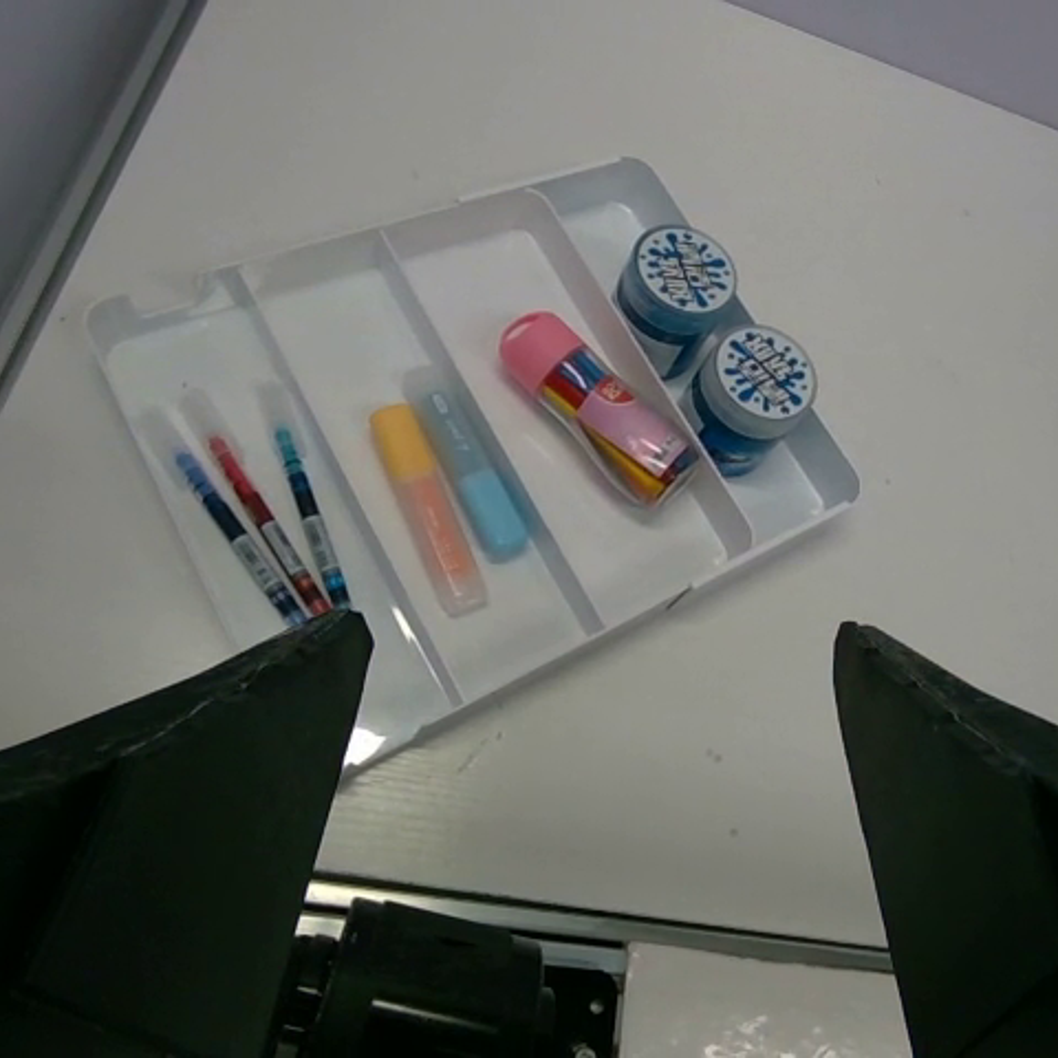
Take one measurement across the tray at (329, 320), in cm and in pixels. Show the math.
Physical size: about 26.3 cm
Opposite edges: (377, 230), (592, 643)
Size in the image = sqrt((592 - 377)^2 + (643 - 230)^2) = 466 px
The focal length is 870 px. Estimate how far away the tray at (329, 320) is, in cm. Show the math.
Distance from the camera = focal length * physical size / size in the image = 870 * 26.3 / 466 = 49.1 cm
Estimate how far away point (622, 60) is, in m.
0.647
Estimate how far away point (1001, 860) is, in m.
0.082
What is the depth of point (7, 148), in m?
0.449
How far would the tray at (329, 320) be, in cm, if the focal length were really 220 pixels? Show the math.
Distance from the camera = focal length * physical size / size in the image = 220 * 26.3 / 466 = 12.4 cm
